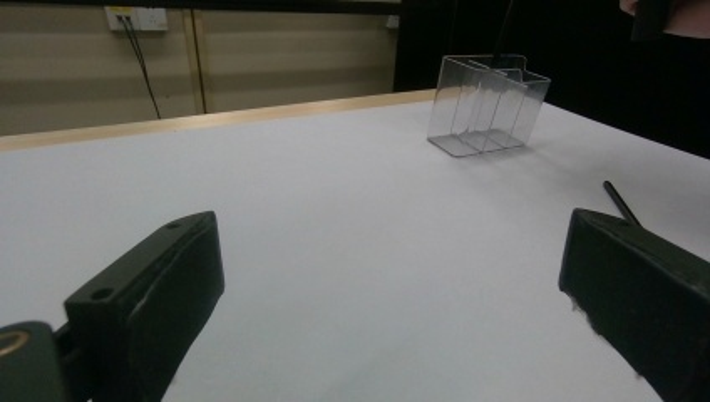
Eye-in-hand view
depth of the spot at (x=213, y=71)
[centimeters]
About 142.4 centimeters.
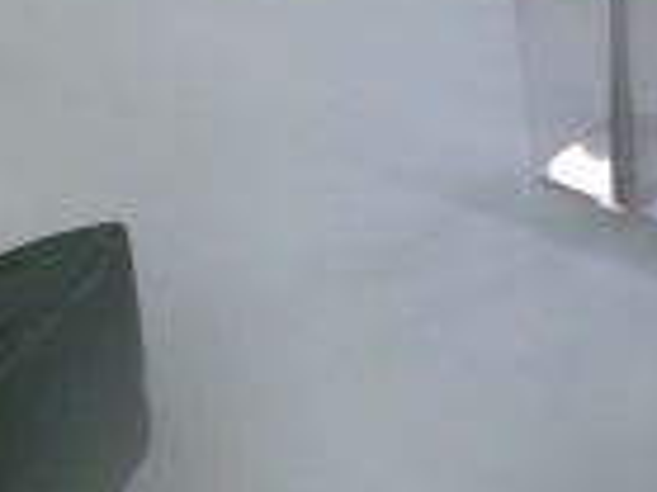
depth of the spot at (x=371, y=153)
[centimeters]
About 37.8 centimeters.
